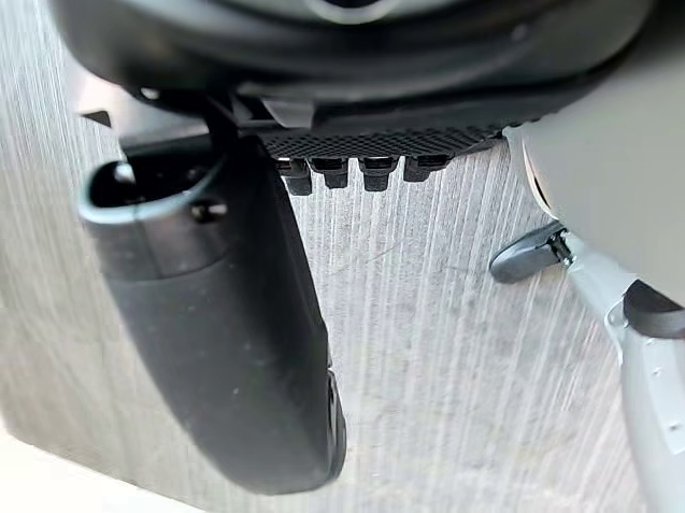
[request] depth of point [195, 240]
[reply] 2.0 inches
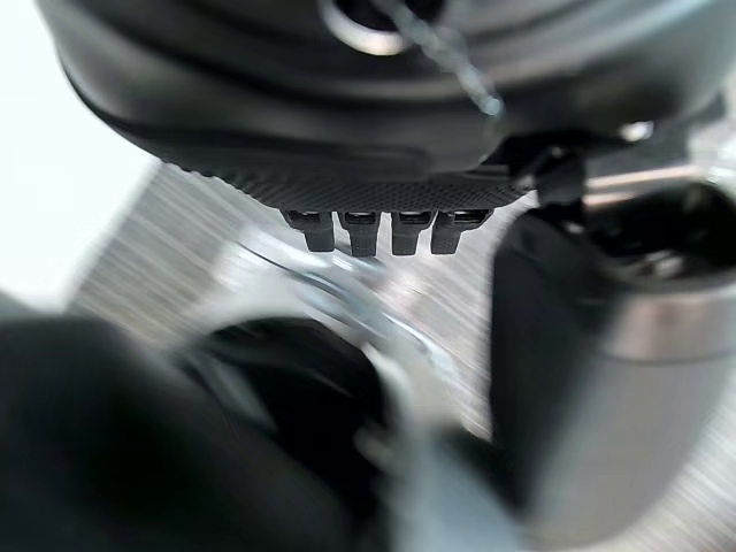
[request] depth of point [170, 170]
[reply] 22.5 inches
